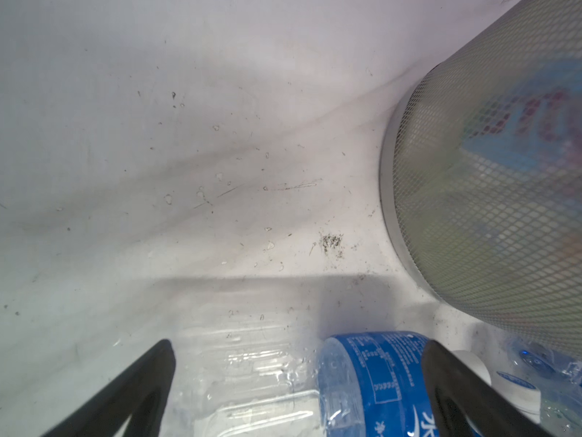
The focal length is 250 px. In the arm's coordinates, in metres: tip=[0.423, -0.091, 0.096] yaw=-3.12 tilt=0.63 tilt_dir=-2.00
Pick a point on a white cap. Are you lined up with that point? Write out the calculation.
White cap: at (521, 393)
Going straight down, the gripper lands at: (264, 307)
Gap right in the picture ≈ 0.190 m
Gap up in the picture ≈ -0.068 m
Picture right, in the arm's axes = (cos(yaw), sin(yaw)) = (cos(-3.12), sin(-3.12)) = (-1.000, -0.022)
Picture up, in the arm's axes = (-sin(yaw), cos(yaw)) = (0.022, -1.000)
Move = gap right * picture right + gap up * picture up = 0.190 * (-1.000, -0.022) + (-0.068) * (0.022, -1.000) = (-0.191, 0.064) m
Goal = tip + move = (0.423, -0.091) + (-0.191, 0.064) = (0.232, -0.027) m
Length of the move = sqrt((-0.191)^2 + 0.064^2) = 0.201 m
Lined up (within 0.02 m)? 0.201 >= 0.02, so no
